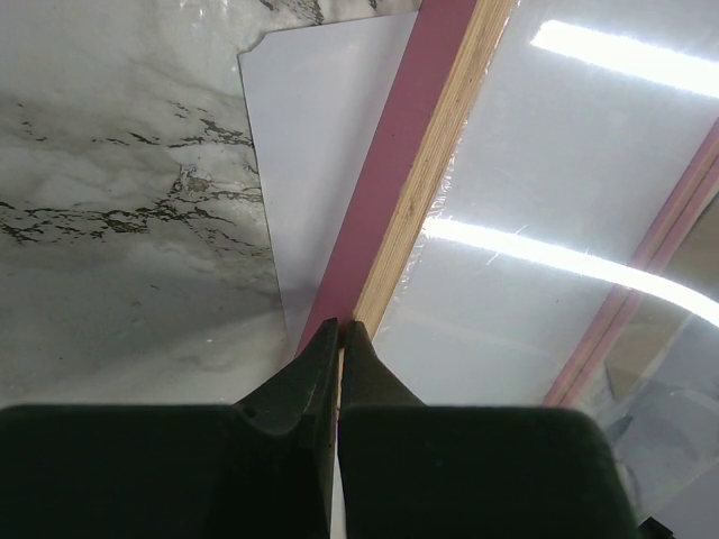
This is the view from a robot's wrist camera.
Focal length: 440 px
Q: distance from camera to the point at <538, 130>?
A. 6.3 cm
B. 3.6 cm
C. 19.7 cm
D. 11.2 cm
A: C.
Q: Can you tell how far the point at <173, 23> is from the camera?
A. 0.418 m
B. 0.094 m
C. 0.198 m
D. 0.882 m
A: B.
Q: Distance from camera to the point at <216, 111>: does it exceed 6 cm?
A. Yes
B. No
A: A.
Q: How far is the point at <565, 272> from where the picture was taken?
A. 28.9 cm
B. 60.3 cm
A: A.
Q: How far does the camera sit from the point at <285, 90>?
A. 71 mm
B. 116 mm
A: B.
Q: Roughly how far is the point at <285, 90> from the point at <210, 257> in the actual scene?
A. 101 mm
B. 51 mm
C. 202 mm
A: B.
